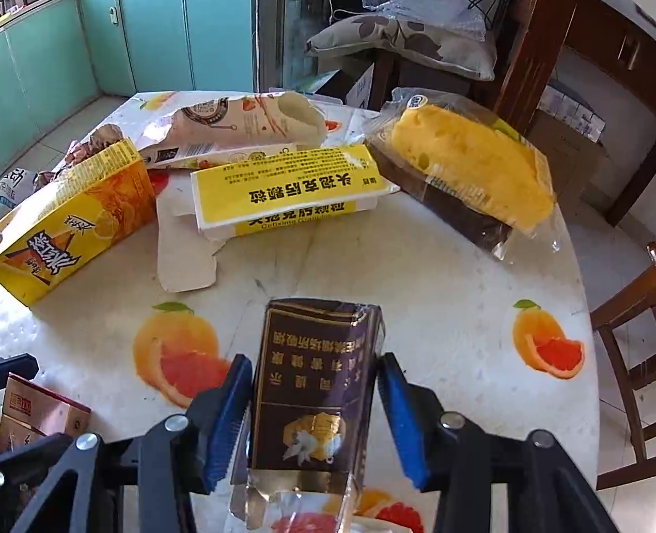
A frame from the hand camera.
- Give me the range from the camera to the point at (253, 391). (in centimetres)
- Roughly 10.2cm from the viewpoint.
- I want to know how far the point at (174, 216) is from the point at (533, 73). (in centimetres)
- Looks like 49.7cm.
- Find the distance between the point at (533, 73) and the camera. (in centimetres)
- Depth: 33.0cm.
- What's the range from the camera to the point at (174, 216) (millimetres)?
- The point at (174, 216) sits about 188mm away.
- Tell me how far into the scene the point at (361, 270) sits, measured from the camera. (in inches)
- 7.8in, roughly.
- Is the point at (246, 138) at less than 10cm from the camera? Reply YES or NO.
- NO
